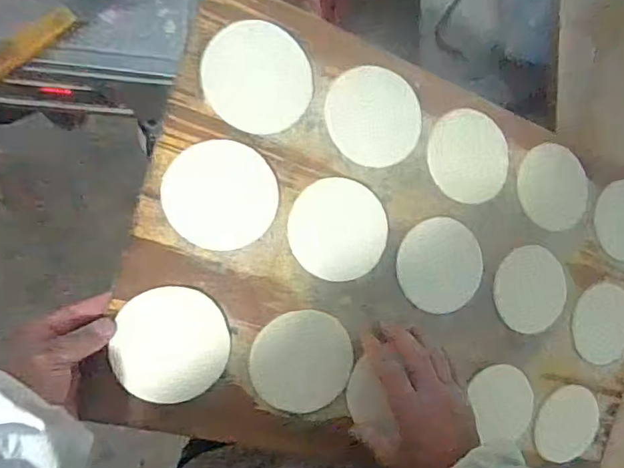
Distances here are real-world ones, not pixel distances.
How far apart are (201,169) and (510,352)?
363mm

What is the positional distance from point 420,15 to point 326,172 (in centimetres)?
71.0

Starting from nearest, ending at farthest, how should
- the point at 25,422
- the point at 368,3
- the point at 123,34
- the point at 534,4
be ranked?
the point at 25,422, the point at 123,34, the point at 534,4, the point at 368,3

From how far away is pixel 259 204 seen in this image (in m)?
0.465

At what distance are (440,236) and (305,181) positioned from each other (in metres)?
0.144

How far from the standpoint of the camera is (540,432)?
1.758 feet

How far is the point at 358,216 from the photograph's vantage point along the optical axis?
0.489 metres

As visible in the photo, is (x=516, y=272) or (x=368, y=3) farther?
(x=368, y=3)

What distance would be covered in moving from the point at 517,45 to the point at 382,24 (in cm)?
36.9

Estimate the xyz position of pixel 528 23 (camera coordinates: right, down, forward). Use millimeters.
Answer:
(359, -346, 834)

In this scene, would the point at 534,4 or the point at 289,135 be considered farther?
the point at 534,4

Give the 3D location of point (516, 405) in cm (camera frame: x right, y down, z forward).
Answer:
(22.3, 18.7, 52.1)

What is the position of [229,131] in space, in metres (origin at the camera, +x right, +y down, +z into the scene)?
(-0.070, -0.088, 0.471)

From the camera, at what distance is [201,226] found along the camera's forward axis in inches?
17.84

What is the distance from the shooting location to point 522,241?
0.527m

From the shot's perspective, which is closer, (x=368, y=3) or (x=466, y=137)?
(x=466, y=137)

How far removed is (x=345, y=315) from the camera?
1.590 feet

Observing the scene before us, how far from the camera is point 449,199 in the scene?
0.511 metres

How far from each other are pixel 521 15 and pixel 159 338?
78.7cm

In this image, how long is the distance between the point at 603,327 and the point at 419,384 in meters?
0.277

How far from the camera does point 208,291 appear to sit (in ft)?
1.493

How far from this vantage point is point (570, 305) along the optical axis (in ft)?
1.778

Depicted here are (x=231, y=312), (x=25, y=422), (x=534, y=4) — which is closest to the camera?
(x=25, y=422)
